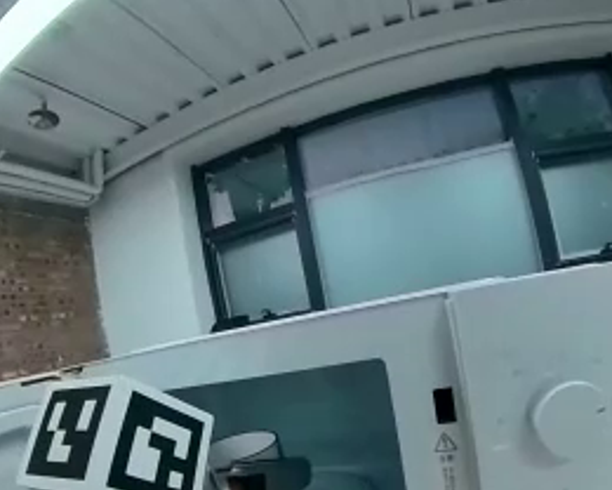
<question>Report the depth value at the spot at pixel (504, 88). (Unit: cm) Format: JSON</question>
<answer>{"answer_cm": 244.0}</answer>
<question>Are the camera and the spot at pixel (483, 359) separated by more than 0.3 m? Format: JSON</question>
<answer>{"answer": false}</answer>
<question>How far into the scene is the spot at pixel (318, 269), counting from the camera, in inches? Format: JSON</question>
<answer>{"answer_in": 109.2}</answer>
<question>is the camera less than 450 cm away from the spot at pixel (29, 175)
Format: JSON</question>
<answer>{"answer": true}</answer>
